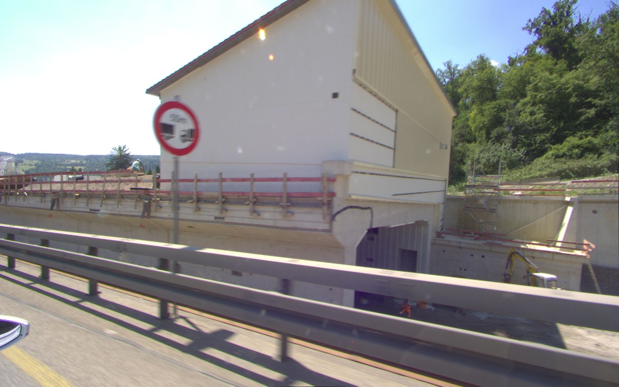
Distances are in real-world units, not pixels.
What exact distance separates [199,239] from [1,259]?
24.7 ft

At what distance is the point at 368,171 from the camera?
12.3 m

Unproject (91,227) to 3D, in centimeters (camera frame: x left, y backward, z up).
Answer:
(1440, -2086, -177)

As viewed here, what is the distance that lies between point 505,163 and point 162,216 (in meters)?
54.1

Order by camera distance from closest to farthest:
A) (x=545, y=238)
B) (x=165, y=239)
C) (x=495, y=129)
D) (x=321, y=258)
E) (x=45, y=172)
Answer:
1. (x=321, y=258)
2. (x=165, y=239)
3. (x=45, y=172)
4. (x=545, y=238)
5. (x=495, y=129)

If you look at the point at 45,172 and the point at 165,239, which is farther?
the point at 45,172

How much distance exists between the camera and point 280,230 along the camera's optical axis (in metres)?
11.4

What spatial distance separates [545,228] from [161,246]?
3001 centimetres

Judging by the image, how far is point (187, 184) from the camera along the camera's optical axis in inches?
578

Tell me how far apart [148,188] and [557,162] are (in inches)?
2279

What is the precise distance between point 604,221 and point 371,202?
22701 mm

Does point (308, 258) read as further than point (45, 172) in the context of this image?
No

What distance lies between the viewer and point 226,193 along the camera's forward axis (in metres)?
12.6

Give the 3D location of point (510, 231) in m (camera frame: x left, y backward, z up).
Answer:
(-18.02, -28.41, -2.76)

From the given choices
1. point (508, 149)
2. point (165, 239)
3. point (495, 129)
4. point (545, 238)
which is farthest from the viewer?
point (495, 129)

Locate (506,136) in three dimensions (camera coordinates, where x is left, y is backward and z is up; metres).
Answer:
(-37.46, -60.49, 11.53)

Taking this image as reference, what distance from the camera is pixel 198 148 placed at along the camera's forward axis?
185 inches

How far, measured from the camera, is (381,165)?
13.5 metres

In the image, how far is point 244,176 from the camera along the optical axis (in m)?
13.0

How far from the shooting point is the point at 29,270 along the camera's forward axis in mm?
6964

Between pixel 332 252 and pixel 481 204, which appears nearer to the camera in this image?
pixel 332 252

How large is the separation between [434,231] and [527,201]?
9.08 metres

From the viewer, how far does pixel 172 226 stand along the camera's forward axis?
51.4 feet
